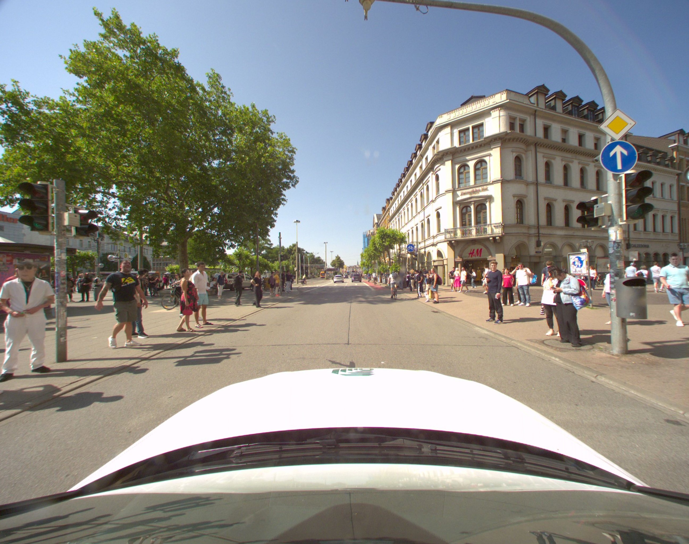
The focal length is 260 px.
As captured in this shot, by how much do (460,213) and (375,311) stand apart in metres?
18.2

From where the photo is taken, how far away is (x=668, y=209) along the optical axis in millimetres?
30498

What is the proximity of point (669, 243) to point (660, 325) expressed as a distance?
38996mm

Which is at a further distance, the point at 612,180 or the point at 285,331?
the point at 285,331

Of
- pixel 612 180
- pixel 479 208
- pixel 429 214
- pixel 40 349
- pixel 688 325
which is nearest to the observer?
pixel 40 349

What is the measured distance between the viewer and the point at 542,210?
23447 mm

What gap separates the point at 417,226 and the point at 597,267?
60.8 feet

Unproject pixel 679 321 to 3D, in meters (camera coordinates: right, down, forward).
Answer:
(8.34, 1.28, 6.52)

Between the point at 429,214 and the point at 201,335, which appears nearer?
the point at 201,335

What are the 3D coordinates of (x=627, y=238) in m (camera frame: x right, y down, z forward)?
(29.88, -3.33, 27.69)

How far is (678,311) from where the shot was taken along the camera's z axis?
799 centimetres

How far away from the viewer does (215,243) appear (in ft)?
65.5

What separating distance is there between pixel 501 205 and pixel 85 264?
52.5 metres

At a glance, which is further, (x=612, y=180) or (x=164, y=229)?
(x=164, y=229)

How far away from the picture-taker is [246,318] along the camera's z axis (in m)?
9.20

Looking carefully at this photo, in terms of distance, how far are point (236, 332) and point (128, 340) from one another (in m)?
2.22

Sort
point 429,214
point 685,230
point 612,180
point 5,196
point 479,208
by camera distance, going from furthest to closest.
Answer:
point 685,230 → point 429,214 → point 479,208 → point 5,196 → point 612,180

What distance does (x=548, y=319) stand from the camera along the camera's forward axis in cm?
627

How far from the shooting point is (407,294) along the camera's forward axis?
18.3 meters

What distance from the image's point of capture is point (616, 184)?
466 cm

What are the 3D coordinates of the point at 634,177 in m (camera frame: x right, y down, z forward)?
(4.96, -1.60, 4.49)

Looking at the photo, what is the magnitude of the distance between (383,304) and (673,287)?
9.28m

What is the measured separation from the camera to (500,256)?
22.2 metres
